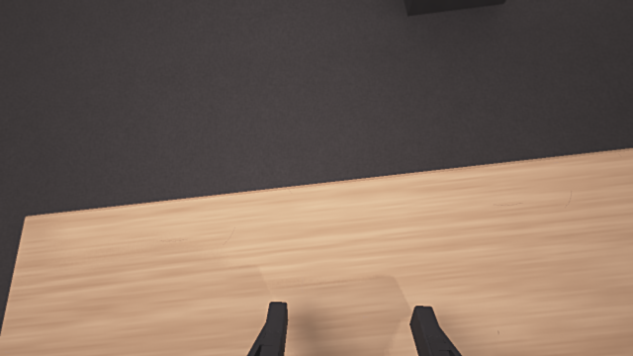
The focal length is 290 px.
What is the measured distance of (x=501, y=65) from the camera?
1.227m

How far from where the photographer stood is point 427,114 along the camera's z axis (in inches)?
46.44

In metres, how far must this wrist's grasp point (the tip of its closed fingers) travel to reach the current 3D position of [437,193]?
0.079

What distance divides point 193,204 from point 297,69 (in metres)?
1.224

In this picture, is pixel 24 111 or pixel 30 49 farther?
pixel 30 49

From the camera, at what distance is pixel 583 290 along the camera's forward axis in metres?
0.140

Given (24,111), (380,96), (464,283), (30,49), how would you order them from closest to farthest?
(464,283), (380,96), (24,111), (30,49)

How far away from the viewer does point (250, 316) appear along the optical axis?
14.5cm

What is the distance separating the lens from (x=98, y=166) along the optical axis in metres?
1.198

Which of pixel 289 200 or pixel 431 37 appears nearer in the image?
pixel 289 200

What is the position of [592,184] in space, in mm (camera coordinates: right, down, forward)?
(148, 3, 155)

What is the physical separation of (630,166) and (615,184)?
0.014 meters

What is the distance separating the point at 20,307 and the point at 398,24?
4.928 ft

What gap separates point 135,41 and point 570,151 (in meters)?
1.939

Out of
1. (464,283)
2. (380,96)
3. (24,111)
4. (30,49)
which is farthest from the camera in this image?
(30,49)

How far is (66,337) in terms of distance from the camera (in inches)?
5.80

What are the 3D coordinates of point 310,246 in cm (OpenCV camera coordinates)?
(-0.3, 3.7, 15.4)

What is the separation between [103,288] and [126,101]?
140.9cm

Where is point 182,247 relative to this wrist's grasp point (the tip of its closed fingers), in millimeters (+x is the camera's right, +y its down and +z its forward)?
(-88, -24, 25)

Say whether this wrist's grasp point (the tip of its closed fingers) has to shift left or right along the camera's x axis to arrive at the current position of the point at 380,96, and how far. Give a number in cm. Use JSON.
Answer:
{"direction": "right", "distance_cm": 25.4}

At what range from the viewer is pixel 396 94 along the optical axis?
3.989ft

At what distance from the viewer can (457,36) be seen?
128.6 centimetres

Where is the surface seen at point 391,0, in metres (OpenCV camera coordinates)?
(0.354, -0.842, 1.369)

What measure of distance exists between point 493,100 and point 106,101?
1.669 m

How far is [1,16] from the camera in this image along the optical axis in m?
1.492
